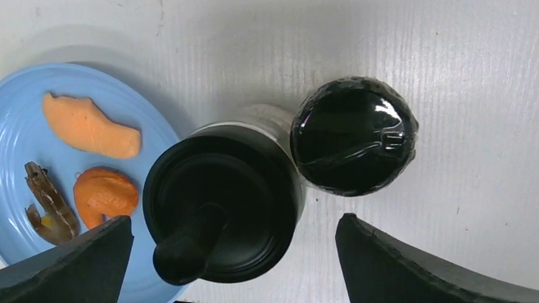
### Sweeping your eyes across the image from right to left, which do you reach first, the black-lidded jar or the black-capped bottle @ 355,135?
the black-capped bottle

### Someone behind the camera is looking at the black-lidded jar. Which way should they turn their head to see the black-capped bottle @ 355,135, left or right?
right

